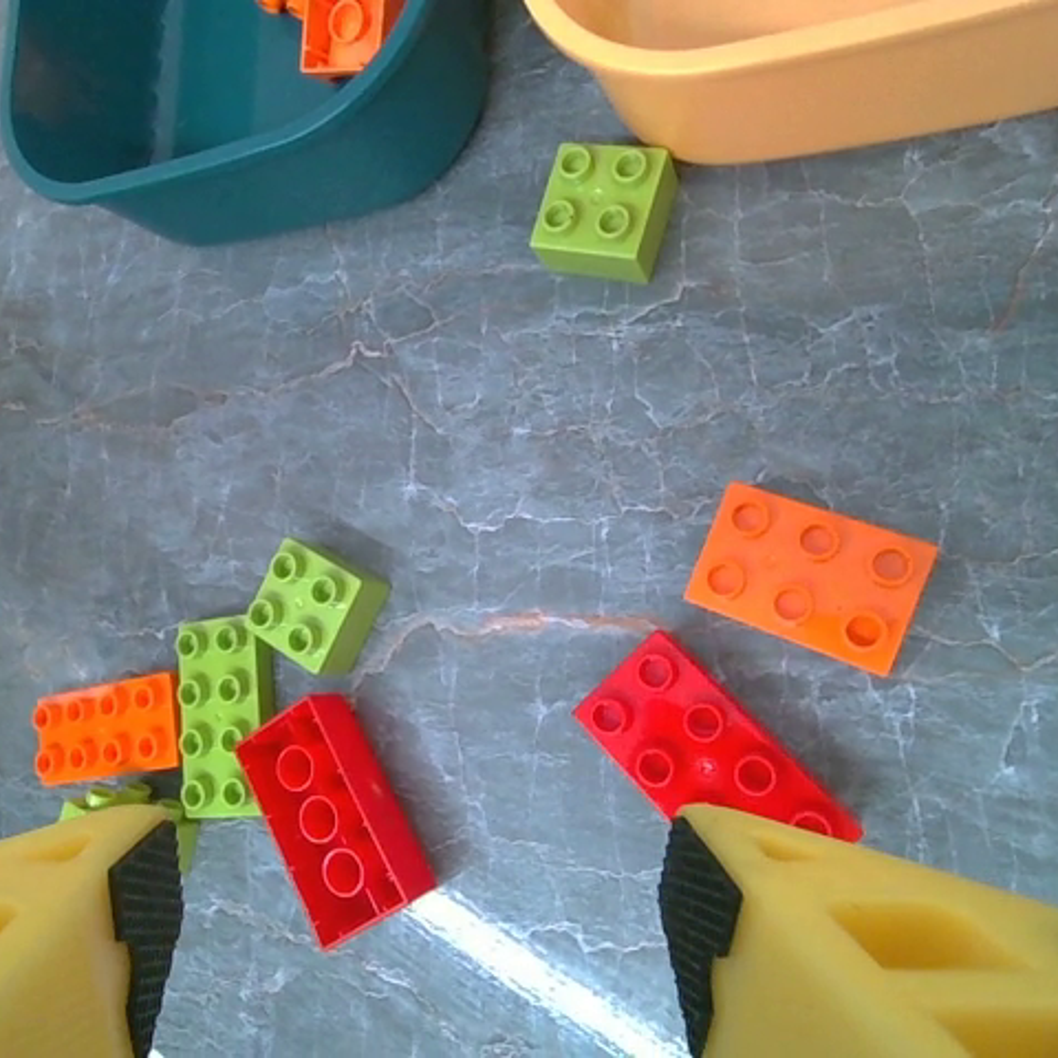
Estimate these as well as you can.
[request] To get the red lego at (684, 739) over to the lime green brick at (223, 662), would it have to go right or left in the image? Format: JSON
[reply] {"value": "left"}
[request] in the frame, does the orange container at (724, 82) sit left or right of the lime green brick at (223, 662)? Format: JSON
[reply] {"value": "right"}
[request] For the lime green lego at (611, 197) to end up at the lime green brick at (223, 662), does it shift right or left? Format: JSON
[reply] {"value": "left"}
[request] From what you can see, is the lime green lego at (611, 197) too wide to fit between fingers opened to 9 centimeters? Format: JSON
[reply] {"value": false}
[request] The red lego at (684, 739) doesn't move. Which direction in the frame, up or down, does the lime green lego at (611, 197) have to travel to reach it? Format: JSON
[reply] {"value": "down"}
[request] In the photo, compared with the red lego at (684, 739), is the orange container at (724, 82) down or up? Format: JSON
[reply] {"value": "up"}
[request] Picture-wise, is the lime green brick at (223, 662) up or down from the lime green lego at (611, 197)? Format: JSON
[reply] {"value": "down"}
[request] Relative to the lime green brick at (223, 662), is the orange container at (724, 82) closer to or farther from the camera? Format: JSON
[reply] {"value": "closer"}
